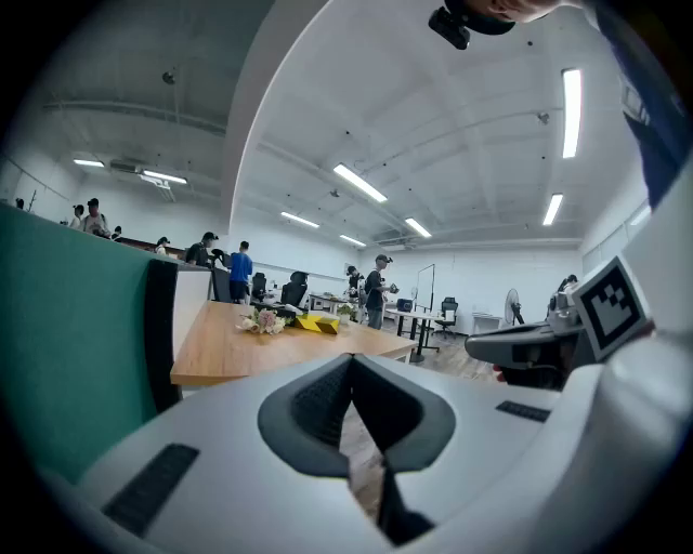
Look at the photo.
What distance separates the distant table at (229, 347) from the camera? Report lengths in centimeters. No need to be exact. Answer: 40 centimeters
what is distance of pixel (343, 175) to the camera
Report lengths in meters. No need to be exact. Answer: 2.43 meters
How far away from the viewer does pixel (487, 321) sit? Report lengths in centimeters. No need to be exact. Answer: 376 centimeters
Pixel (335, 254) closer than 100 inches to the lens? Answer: no
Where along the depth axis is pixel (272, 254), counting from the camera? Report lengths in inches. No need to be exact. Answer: 198 inches
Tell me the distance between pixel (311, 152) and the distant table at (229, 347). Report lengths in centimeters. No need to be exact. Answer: 370 centimeters
